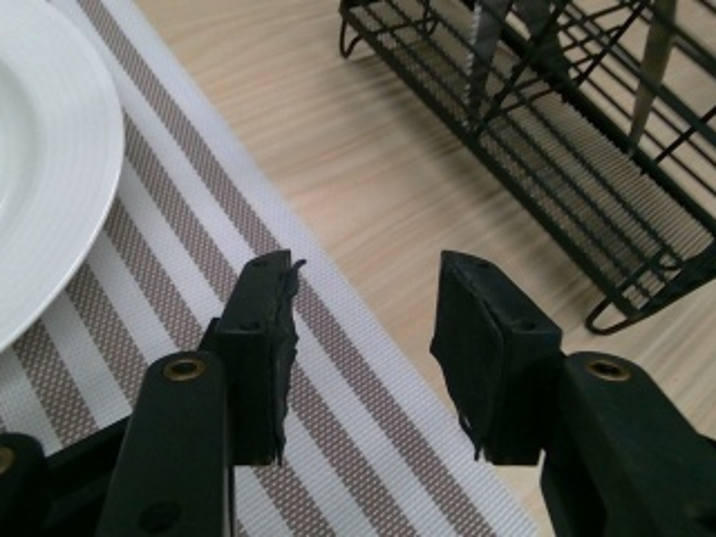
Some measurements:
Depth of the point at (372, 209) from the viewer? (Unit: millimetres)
around 224 mm

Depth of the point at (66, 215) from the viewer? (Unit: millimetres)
around 148 mm

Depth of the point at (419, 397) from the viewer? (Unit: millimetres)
around 186 mm

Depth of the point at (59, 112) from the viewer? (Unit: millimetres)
around 169 mm

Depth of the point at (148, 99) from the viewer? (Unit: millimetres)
around 219 mm

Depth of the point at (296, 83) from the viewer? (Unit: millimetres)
around 250 mm

